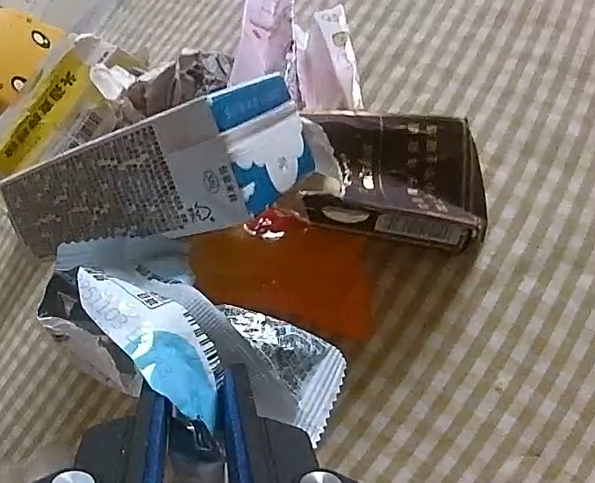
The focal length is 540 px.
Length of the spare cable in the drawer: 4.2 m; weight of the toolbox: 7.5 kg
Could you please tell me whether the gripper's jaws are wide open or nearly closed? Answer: Nearly closed
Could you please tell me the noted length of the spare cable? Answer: 4.2 m
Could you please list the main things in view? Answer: Boxes, wrappers, checked cloth, gripper jaws
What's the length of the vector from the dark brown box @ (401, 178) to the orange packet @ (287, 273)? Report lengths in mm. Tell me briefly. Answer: The 3D distance between the dark brown box @ (401, 178) and the orange packet @ (287, 273) comes to 57 millimetres.
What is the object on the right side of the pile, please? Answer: It is a dark brown box with a barcode on it.
